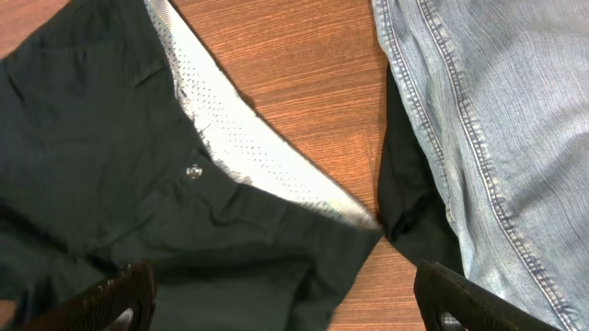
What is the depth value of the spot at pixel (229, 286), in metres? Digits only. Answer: 0.297
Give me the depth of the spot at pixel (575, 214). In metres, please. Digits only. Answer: 0.224
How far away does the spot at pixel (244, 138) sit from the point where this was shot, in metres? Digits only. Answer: 0.318
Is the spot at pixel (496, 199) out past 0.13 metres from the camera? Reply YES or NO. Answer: YES
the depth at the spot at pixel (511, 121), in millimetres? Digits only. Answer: 235
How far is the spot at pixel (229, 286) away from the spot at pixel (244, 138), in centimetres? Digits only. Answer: 15.2
